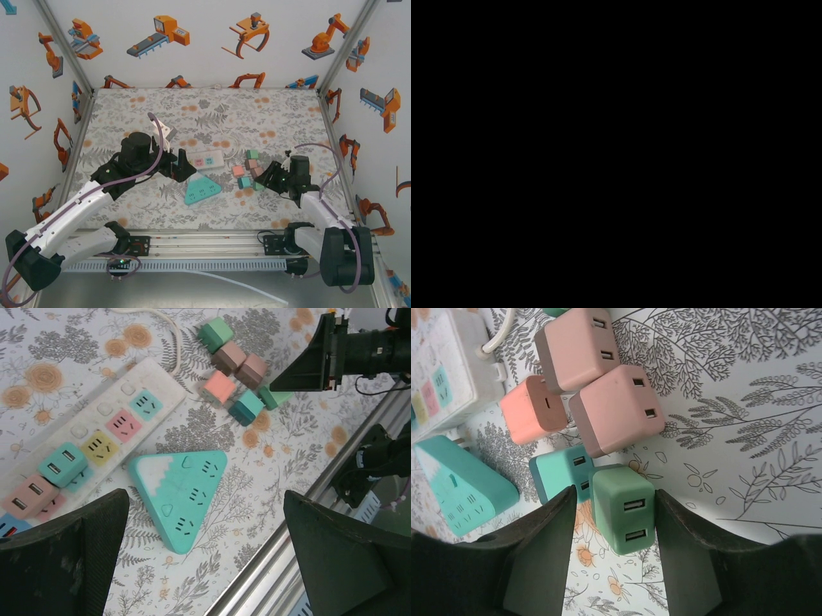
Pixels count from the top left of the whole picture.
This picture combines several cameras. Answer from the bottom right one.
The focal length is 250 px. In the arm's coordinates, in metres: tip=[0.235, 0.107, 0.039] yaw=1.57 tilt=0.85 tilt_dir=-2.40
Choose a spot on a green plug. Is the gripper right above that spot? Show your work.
Green plug: pixel (623, 509)
Where the gripper would land: (614, 493)
Gap right in the image ~ 0.016 m
Gap up in the image ~ 0.000 m
Image right, in the arm's axes = (cos(yaw), sin(yaw)) = (cos(1.57), sin(1.57)) = (0.001, 1.000)
Image up, in the arm's axes = (-sin(yaw), cos(yaw)) = (-1.000, 0.001)
Move = gap right * image right + gap up * image up = 0.016 * (0.001, 1.000) + 0.000 * (-1.000, 0.001) = (0.000, 0.016) m
New position = tip + move = (0.235, 0.107) + (0.000, 0.016) = (0.235, 0.123) m
Distance to move = sqrt(0.000**2 + 0.016**2) = 0.016 m
Lined up (within 0.02 m)? 0.016 < 0.02, so yes
